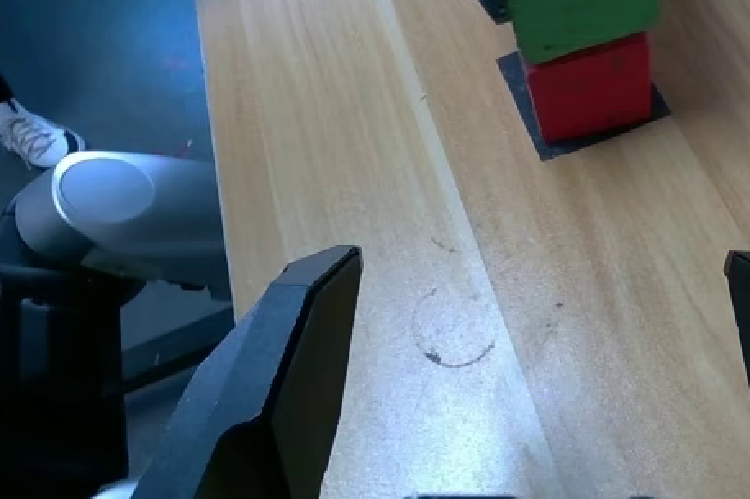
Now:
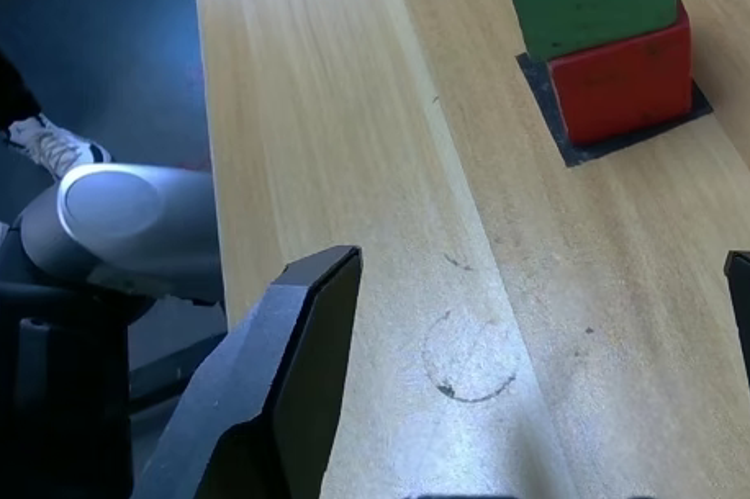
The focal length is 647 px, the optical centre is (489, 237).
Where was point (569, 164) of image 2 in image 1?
[542, 158]
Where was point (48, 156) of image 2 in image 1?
[20, 142]
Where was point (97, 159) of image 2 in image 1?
[71, 145]
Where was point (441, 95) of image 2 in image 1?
[428, 94]
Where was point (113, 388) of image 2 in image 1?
[107, 367]
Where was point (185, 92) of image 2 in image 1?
[163, 80]
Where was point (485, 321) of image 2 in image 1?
[467, 297]
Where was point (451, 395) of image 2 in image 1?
[437, 361]
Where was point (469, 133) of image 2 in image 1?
[453, 129]
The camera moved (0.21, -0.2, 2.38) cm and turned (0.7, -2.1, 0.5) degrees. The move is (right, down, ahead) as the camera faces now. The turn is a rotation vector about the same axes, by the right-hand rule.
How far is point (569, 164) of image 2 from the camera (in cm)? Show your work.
In image 1: (542, 158)
Lens distortion: small
Corrected for the turn = (542, 158) rotated by (-0.7, 2.1, -0.5) degrees = (565, 165)
Parallax in x = 565 - 569 = -4 px, too small to triangulate
Estimated depth ~ 20.2 cm
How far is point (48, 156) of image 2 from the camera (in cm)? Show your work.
In image 1: (20, 142)
Lens distortion: small
Corrected for the turn = (20, 142) rotated by (-0.7, 2.1, -0.5) degrees = (55, 156)
Parallax in x = 55 - 48 = 7 px, too small to triangulate
Estimated depth ~ 139.3 cm
